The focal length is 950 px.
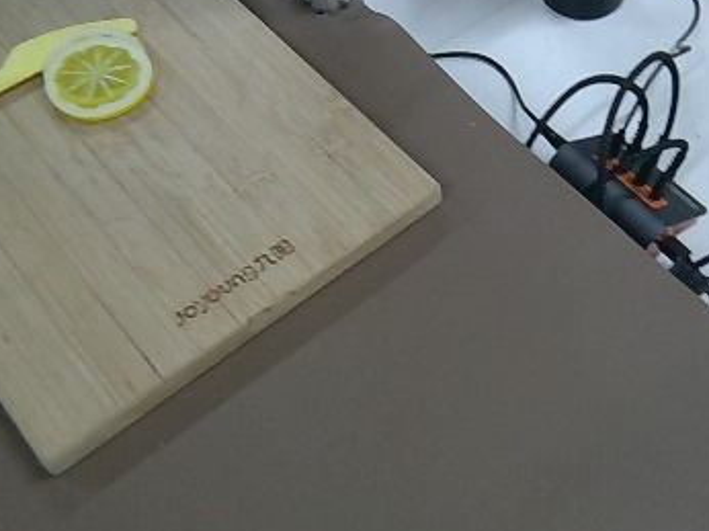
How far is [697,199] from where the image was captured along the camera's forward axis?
631 millimetres

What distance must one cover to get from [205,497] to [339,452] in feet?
0.21

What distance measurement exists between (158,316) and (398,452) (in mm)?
137

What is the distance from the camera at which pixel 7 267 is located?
0.51 m

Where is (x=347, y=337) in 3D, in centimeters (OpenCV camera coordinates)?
(-0.3, 3.6, 48.3)

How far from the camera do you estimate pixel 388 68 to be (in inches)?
22.47

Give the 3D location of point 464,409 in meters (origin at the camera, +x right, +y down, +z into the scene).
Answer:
(0.053, 0.070, 0.456)

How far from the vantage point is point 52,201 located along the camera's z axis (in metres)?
0.53

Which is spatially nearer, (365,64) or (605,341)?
(605,341)

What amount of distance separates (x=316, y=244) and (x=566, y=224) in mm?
135

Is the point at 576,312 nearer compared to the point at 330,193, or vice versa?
the point at 576,312

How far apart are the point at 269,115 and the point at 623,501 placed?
0.28m

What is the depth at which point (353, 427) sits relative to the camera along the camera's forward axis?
45.7cm

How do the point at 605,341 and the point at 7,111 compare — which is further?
the point at 7,111

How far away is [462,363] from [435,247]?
0.07 metres

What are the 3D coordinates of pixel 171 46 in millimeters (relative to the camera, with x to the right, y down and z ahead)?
(-109, -131, 583)

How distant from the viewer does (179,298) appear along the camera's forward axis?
487mm

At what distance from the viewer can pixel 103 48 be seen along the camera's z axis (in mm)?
571

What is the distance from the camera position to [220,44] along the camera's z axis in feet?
1.91

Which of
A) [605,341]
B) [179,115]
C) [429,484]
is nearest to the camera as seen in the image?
[429,484]

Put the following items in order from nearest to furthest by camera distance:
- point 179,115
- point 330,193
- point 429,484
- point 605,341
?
point 429,484, point 605,341, point 330,193, point 179,115

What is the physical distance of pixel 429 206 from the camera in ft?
1.68

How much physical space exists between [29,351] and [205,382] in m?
0.09
